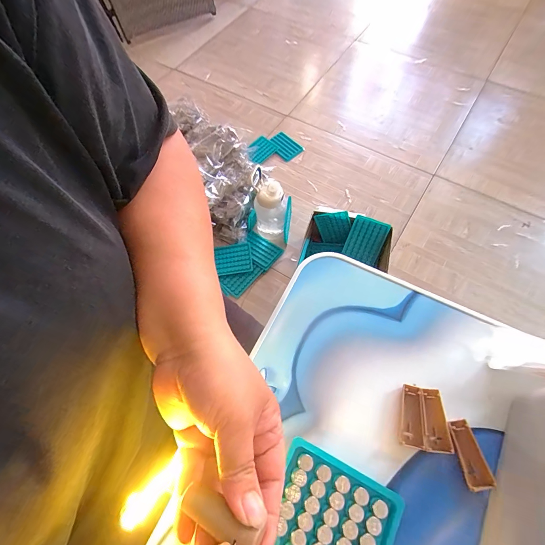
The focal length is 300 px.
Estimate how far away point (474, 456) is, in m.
0.246
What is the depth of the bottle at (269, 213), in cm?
86.6
